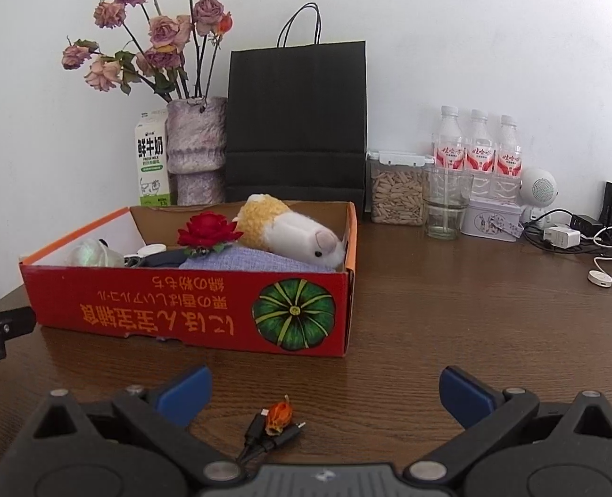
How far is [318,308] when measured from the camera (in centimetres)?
24.0

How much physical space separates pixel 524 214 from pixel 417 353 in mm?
513

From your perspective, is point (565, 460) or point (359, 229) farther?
point (359, 229)

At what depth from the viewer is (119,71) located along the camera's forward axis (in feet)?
1.753

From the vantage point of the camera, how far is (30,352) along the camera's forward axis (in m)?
0.249

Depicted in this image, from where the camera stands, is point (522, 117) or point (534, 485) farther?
point (522, 117)

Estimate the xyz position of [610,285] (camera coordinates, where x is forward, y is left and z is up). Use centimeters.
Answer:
(36.1, -43.7, -4.0)

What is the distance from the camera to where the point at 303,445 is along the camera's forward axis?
0.177m

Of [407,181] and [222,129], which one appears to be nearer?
[407,181]

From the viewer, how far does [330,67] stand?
0.546 m

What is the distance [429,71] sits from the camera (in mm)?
606

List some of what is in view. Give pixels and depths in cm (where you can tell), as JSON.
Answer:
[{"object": "seed jar", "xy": [397, 190], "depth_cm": 59.2}, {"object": "blue cloth", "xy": [241, 260], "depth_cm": 31.0}, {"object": "glass", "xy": [446, 204]}, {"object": "plush toy", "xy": [293, 227], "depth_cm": 35.1}, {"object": "orange tie", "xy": [277, 423]}]

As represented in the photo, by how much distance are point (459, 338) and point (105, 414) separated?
27.6 cm

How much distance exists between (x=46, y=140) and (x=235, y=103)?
718 mm

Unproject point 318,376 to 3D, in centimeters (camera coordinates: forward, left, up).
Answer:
(23.6, -0.8, -9.0)

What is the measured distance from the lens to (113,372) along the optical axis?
0.766ft

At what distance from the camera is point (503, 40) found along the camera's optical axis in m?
0.543

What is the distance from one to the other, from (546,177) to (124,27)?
103.7 cm
